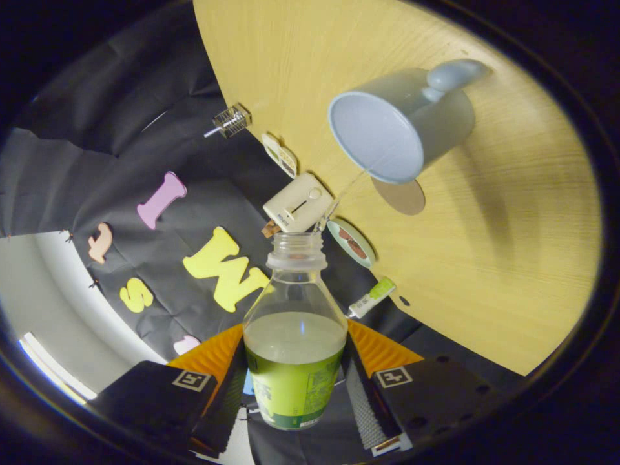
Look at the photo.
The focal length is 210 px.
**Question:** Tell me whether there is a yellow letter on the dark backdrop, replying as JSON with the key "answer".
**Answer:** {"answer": "yes"}

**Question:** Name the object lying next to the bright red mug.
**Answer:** The mug is light blue, not red.

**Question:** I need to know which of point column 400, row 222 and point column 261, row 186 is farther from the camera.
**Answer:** Point column 261, row 186

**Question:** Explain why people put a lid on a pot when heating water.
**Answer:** A lid traps heat and steam, so the water boils faster and uses less energy.

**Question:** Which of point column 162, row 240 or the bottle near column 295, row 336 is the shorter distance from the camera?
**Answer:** The bottle near column 295, row 336

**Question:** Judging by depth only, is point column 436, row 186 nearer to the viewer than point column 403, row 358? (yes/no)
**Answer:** No

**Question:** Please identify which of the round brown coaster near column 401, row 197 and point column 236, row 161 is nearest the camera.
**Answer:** The round brown coaster near column 401, row 197

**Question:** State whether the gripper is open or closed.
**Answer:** Closed around a bottle

